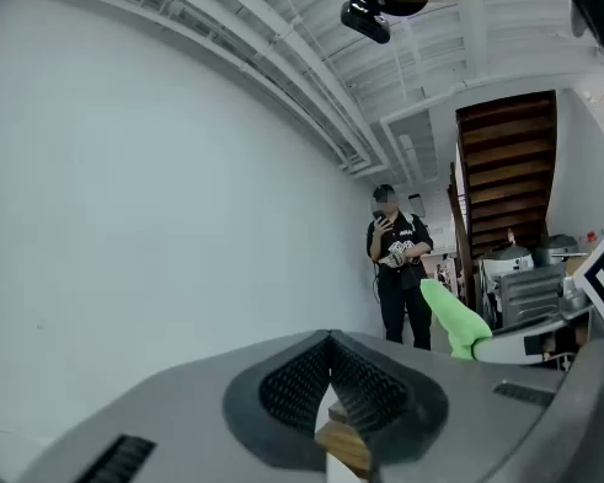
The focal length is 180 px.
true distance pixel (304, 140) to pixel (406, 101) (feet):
3.8
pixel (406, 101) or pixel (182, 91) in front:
pixel (182, 91)
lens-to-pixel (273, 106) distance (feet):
4.7
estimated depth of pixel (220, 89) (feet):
3.4
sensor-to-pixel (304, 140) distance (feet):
5.5
